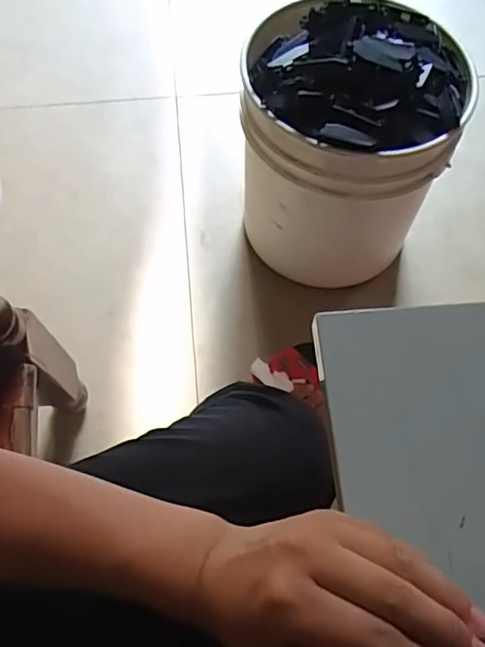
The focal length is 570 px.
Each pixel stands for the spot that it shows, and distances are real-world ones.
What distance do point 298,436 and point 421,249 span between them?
0.71 metres

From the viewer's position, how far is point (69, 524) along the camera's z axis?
0.30 metres

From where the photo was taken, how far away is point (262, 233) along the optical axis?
941mm

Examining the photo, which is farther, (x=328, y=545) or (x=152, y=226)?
(x=152, y=226)

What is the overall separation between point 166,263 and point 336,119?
48.1cm

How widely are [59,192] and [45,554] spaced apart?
0.92 m

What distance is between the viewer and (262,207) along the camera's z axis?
33.81 inches

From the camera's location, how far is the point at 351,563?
237mm

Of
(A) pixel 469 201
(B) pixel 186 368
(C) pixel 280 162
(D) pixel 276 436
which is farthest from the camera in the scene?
(A) pixel 469 201

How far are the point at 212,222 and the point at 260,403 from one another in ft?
2.16

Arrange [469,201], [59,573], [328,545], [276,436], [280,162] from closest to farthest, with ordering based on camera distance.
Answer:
[328,545] → [59,573] → [276,436] → [280,162] → [469,201]

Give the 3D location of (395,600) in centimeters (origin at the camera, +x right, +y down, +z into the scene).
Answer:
(6.1, 11.0, 22.8)

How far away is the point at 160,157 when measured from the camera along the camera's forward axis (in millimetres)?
1129

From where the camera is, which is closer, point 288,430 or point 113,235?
point 288,430

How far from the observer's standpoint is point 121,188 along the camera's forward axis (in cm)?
111.0

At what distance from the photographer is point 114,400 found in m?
0.89

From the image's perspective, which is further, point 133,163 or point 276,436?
point 133,163

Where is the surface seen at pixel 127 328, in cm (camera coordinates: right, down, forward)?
(-19.6, 0.9, 97.0)

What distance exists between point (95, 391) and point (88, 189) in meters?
0.43

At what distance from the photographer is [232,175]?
127.6 cm

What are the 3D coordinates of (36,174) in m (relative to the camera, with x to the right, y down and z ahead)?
(-0.400, -0.289, 1.097)

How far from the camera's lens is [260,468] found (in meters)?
0.39

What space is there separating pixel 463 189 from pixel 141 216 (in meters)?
0.62
